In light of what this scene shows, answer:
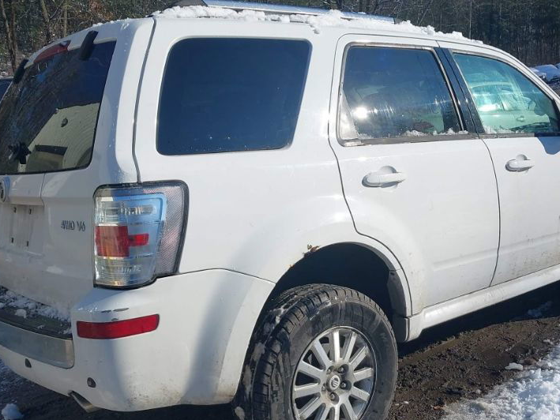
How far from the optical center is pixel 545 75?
38.1 meters

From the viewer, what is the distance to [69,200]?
2.55 metres

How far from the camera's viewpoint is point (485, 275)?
3.59m

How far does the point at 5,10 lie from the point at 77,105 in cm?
1712

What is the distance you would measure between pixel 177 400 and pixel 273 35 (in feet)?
5.49

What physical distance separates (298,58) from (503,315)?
2708 mm

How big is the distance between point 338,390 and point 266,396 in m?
0.41

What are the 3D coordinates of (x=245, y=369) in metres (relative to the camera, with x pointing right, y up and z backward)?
(-0.15, -0.67, -2.62)

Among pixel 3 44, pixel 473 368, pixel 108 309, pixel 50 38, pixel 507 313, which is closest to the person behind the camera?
pixel 108 309

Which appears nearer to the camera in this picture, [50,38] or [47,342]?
[47,342]

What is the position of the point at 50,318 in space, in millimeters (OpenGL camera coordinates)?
(-956, -456, -2657)

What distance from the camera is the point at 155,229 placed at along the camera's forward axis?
2380mm

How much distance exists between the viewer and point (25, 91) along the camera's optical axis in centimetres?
329

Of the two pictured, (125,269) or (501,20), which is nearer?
(125,269)

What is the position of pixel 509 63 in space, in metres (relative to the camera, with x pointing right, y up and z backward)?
(1.49, 0.95, -4.10)

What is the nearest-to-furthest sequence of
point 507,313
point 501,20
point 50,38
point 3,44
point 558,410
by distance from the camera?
point 558,410
point 507,313
point 50,38
point 3,44
point 501,20

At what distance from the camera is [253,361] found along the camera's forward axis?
2595mm

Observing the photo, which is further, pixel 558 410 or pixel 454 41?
pixel 454 41

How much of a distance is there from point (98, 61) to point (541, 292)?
3.90m

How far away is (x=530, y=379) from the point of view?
3480 millimetres

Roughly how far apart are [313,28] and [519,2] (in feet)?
163

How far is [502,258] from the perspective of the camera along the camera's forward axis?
144 inches

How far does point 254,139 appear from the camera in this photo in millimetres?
2736
